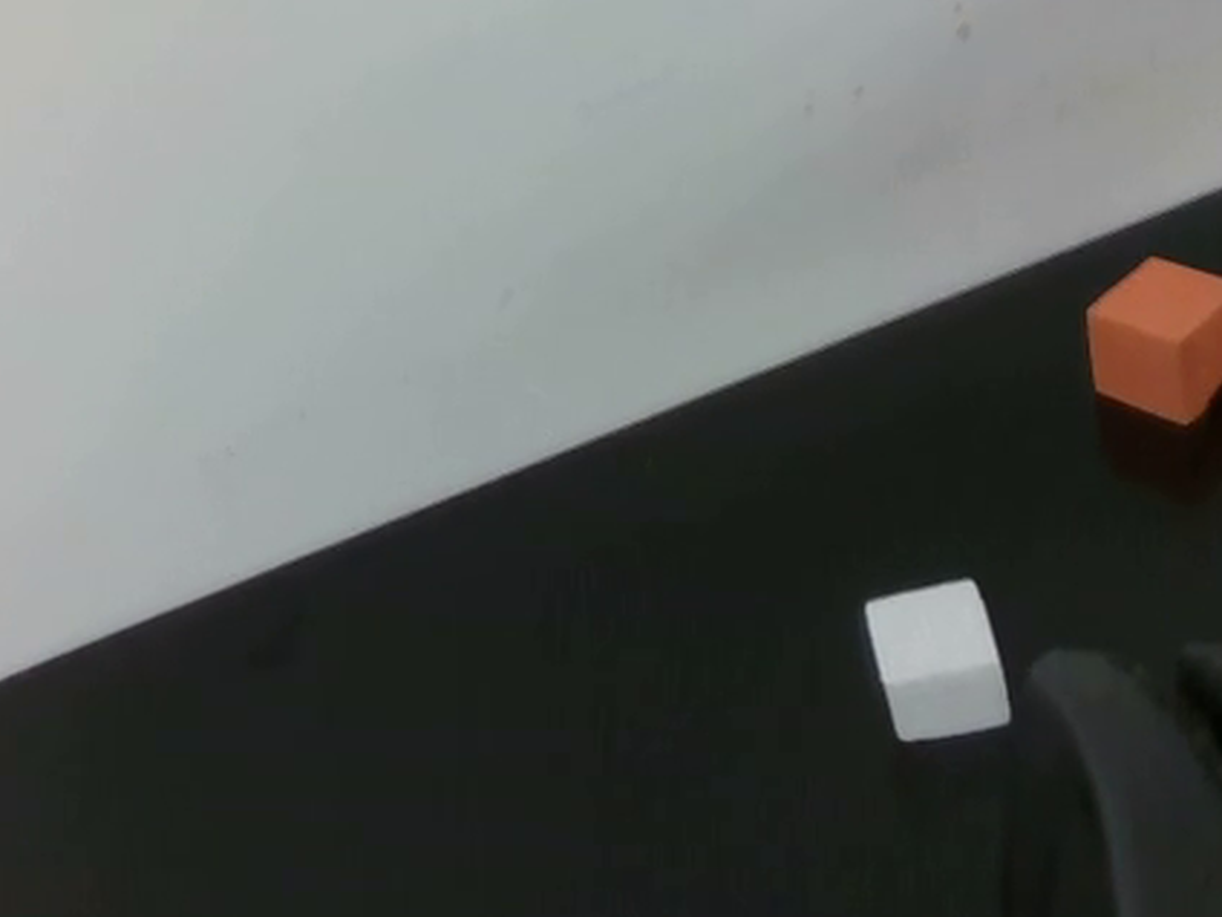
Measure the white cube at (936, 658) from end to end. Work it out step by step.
Real size ~ 4.3 cm
Endpoints: (921, 588), (954, 734)
Size in pixels = sqrt((954 - 921)**2 + (734 - 588)**2) = 150 px
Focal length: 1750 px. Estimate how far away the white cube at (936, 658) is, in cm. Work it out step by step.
Depth = focal length * real size / size in pixels = 1750 * 4.3 / 150 = 50.2 cm
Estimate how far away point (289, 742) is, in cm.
59.0
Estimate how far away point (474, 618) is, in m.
0.61
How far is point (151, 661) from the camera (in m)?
0.65
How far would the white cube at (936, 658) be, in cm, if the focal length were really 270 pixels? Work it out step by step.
Depth = focal length * real size / size in pixels = 270 * 4.3 / 150 = 7.7 cm
